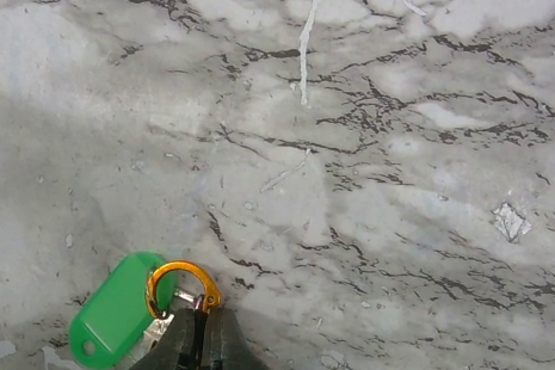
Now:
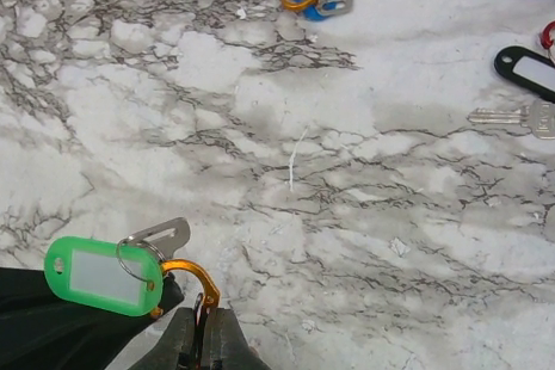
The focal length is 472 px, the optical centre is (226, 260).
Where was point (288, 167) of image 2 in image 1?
[297, 53]
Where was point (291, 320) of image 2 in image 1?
[302, 350]
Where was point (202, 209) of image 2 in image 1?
[129, 139]
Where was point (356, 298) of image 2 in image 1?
[421, 316]
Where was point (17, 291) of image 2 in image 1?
moved
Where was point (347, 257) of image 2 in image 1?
[410, 239]
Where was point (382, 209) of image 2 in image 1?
[484, 146]
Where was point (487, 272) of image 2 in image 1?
out of view
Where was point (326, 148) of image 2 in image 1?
[377, 12]
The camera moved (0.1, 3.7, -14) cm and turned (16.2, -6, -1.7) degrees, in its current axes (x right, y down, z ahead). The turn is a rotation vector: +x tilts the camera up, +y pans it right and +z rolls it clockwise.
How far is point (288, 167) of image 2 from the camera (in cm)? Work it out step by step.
Match in image 1: (297, 53)
Lens distortion: small
Without the rotation = (297, 53) rotated by (-16.2, 6, 1.7) degrees = (345, 198)
Disparity in x = 345 − 288 = 57 px
Pixels from centre = 345 − 226 = 119 px
Depth = (focal length × move right − pixels from centre × move ahead) ÷ disparity = (472 × 0.1 − 119 × (-14)) ÷ 57 = (47.2 − (-1666)) ÷ 57 = 1713.2 ÷ 57 = 30.1 cm
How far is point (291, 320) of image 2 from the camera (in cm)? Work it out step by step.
Match in image 1: (302, 350)
Lens distortion: small
Without the rotation = (302, 350) rotated by (-16.2, 6, 1.7) degrees = (360, 508)
Disparity in y = 508 − 320 = 188 px
Pixels from centre = 508 − 260 = 248 px
Depth = (focal length × move down − pixels from centre × move ahead) ÷ disparity = (472 × 3.7 − 248 × (-14)) ÷ 188 = (1746.4 − (-3472)) ÷ 188 = 5218.4 ÷ 188 = 27.8 cm
